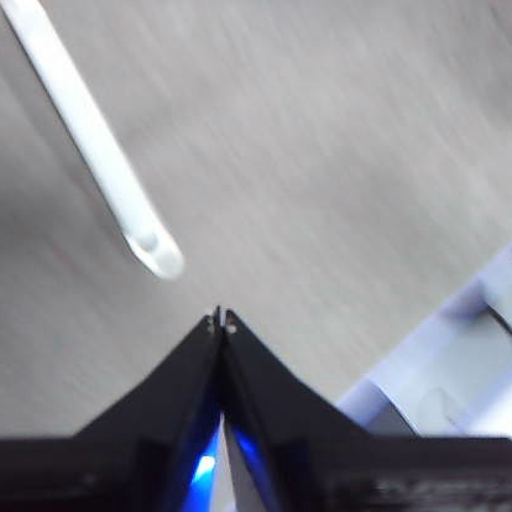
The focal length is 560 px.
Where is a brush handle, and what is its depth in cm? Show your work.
Location: (152, 245)
Edges: (73, 138), (104, 121)
Size in the image = √((104 - 73)² + (138 - 121)²) = 35 px
Physical size ≈ 1.9 cm
Depth = focal length × physical size / size in the image = 560 × 1.9 / 35 = 30.4 cm
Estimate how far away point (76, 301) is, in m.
0.282
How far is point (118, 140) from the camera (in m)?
0.316
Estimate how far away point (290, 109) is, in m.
0.347
